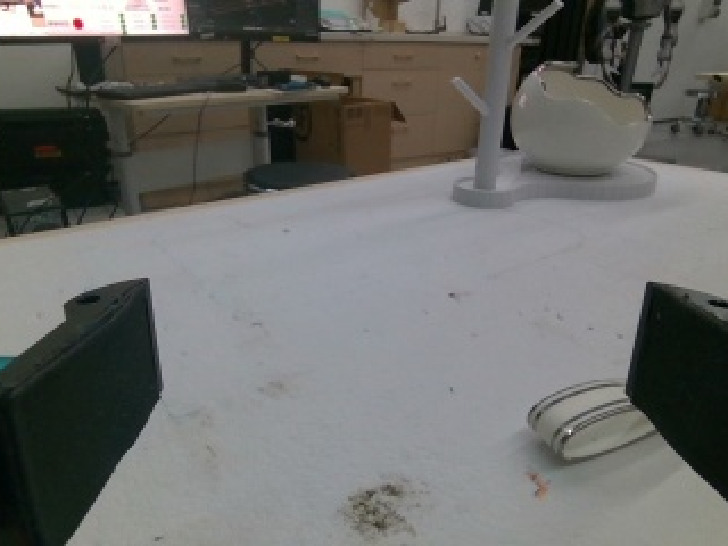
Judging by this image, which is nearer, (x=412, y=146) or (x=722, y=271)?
(x=722, y=271)

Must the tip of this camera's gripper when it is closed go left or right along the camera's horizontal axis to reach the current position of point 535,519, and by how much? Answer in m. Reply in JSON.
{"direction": "right", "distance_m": 0.049}

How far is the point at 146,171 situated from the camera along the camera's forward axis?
1.80m

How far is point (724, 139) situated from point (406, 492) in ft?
14.24

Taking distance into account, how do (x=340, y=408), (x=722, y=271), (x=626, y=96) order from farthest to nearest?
1. (x=626, y=96)
2. (x=722, y=271)
3. (x=340, y=408)

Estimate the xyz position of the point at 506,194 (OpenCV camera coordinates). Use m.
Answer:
(0.131, -0.073, 0.461)

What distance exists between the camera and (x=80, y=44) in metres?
1.45

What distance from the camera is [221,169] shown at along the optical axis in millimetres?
1970

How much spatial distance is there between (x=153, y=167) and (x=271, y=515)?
1.88m

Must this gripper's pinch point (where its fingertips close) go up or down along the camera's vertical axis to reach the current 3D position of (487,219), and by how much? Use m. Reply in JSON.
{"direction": "up", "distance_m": 0.054}

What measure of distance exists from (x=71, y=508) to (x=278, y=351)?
17.7 centimetres

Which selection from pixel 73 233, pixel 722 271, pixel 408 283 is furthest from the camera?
pixel 73 233

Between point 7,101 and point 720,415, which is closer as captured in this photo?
point 720,415

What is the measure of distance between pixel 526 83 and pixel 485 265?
0.28 meters

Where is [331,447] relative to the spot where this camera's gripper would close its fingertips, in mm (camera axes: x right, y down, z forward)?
(-17, 57, 68)

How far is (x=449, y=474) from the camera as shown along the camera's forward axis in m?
0.17

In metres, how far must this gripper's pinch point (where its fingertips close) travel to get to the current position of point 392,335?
0.14

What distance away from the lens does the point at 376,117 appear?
2.35m

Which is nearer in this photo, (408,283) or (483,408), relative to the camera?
(483,408)

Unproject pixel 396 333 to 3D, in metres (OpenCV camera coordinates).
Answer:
(0.017, 0.031, 0.256)

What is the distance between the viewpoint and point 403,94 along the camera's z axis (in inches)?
110.04

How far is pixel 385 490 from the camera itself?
16.5 cm

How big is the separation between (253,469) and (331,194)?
0.35 meters

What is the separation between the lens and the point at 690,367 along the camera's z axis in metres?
0.08

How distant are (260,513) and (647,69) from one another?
4.32m

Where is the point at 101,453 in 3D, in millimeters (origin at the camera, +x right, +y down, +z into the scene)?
(-37, 26, 68)

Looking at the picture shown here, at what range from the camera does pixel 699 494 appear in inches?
6.60
